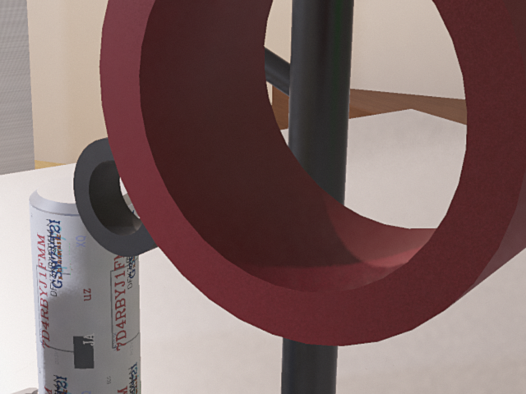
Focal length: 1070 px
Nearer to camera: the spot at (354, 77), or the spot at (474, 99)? the spot at (474, 99)
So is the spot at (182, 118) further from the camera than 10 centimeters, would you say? yes
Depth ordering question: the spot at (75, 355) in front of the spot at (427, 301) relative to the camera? no
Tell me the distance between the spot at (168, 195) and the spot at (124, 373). approx. 32.1 centimeters
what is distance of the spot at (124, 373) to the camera approx. 53.8 centimeters
